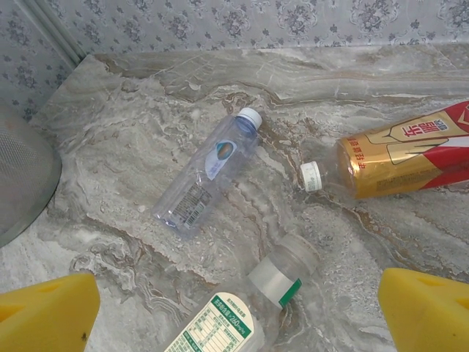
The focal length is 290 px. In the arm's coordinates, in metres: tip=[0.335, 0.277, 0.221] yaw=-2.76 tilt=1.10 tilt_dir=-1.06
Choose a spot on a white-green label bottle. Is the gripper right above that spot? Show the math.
White-green label bottle: at (220, 325)
Spot straight below the gripper: (298, 349)
Gap right in the picture: about -0.051 m
Gap up in the picture: about 0.011 m
Picture right, in the arm's axes = (cos(yaw), sin(yaw)) = (cos(-2.76), sin(-2.76)) = (-0.928, -0.372)
Picture up, in the arm's axes = (-sin(yaw), cos(yaw)) = (0.372, -0.928)
Move = gap right * picture right + gap up * picture up = -0.051 * (-0.928, -0.372) + 0.011 * (0.372, -0.928) = (0.051, 0.009) m
Goal = tip + move = (0.335, 0.277) + (0.051, 0.009) = (0.386, 0.286) m
Distance to move = sqrt(0.051^2 + 0.009^2) = 0.052 m
Lined up (within 0.02 m)? 0.052 >= 0.02, so no
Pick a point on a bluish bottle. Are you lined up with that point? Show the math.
Bluish bottle: at (209, 172)
Spot straight below the gripper: (298, 349)
Gap right in the picture: about -0.072 m
Gap up in the picture: about 0.171 m
Picture right, in the arm's axes = (cos(yaw), sin(yaw)) = (cos(-2.76), sin(-2.76)) = (-0.928, -0.372)
Picture up, in the arm's axes = (-sin(yaw), cos(yaw)) = (0.372, -0.928)
Move = gap right * picture right + gap up * picture up = -0.072 * (-0.928, -0.372) + 0.171 * (0.372, -0.928) = (0.130, -0.132) m
Goal = tip + move = (0.335, 0.277) + (0.130, -0.132) = (0.465, 0.145) m
Distance to move = sqrt(0.130^2 + (-0.132)^2) = 0.185 m
Lined up (within 0.02 m)? 0.185 >= 0.02, so no
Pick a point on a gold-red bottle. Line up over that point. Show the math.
Gold-red bottle: at (396, 157)
Spot straight below the gripper: (298, 349)
Gap right in the picture: about 0.114 m
Gap up in the picture: about 0.140 m
Picture right, in the arm's axes = (cos(yaw), sin(yaw)) = (cos(-2.76), sin(-2.76)) = (-0.928, -0.372)
Picture up, in the arm's axes = (-sin(yaw), cos(yaw)) = (0.372, -0.928)
Move = gap right * picture right + gap up * picture up = 0.114 * (-0.928, -0.372) + 0.140 * (0.372, -0.928) = (-0.054, -0.172) m
Goal = tip + move = (0.335, 0.277) + (-0.054, -0.172) = (0.281, 0.105) m
Distance to move = sqrt((-0.054)^2 + (-0.172)^2) = 0.180 m
Already lined up (within 0.02 m)? 0.180 >= 0.02, so no
